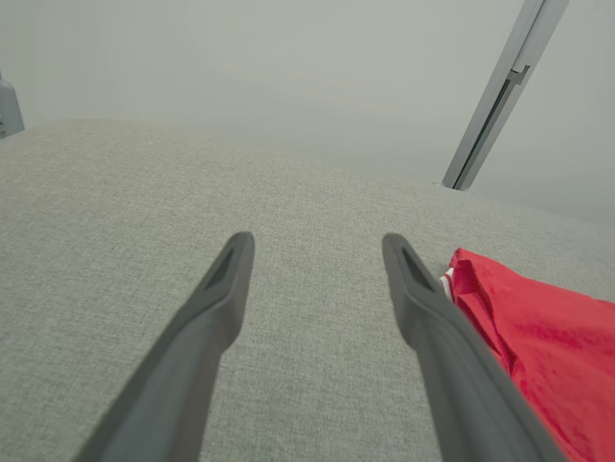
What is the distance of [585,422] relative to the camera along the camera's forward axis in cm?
15.2

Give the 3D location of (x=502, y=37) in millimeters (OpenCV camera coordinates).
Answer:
(345, -343, 566)

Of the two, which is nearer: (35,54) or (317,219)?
(317,219)

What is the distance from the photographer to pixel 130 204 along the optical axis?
0.286m

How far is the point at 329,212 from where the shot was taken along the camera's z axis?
0.326 m

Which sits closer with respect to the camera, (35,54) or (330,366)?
(330,366)

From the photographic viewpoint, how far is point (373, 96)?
65.9 cm

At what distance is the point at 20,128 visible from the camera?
835 millimetres

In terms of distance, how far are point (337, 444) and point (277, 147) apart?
25.94 inches

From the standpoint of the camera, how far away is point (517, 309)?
21.4cm

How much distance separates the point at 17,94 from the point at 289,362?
3.115 ft

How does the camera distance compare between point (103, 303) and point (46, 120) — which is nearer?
point (103, 303)

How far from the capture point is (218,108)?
2.372 feet

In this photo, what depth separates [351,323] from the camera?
0.223m

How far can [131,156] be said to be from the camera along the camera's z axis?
35.6 cm

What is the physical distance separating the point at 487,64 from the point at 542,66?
0.323 feet

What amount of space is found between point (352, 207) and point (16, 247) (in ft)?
0.858

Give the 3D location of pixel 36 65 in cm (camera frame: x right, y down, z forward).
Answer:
(-57.3, -35.0, 73.1)

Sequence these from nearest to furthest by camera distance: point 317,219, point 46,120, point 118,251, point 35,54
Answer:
1. point 118,251
2. point 317,219
3. point 35,54
4. point 46,120

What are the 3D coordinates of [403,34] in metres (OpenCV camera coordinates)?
(0.172, -0.351, 0.590)

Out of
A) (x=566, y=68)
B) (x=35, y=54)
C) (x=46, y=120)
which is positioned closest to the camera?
(x=566, y=68)

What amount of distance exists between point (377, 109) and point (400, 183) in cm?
30.1

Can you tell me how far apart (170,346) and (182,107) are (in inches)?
30.00
